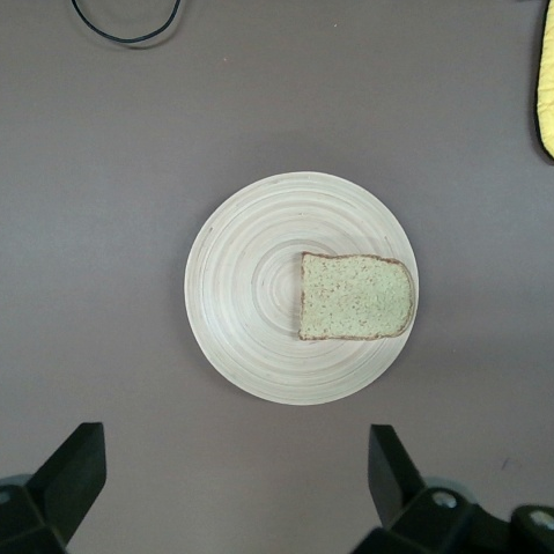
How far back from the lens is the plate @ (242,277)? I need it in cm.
About 60 cm.
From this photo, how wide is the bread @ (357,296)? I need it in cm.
About 14 cm.
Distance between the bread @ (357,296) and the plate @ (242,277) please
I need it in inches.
About 6 in.
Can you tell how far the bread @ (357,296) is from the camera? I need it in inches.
About 23 in.
